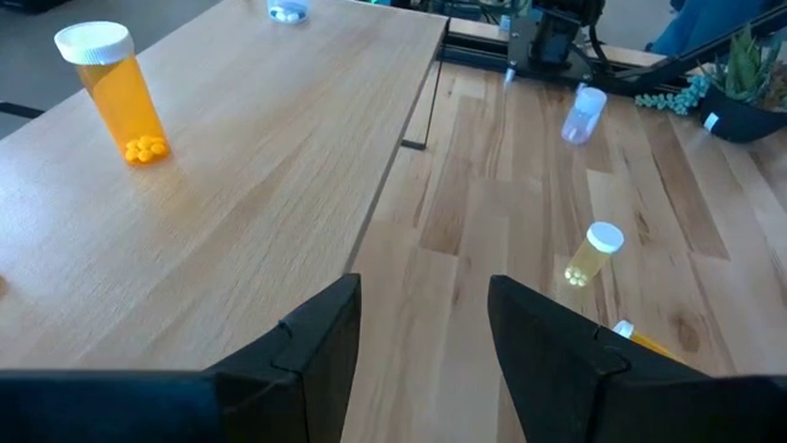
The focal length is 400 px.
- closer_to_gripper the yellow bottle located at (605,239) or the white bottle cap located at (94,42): The white bottle cap.
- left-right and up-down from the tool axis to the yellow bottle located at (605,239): 15.5 cm to the right and 6.3 cm down.
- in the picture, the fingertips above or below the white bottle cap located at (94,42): Below.
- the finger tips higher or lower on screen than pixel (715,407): Higher.
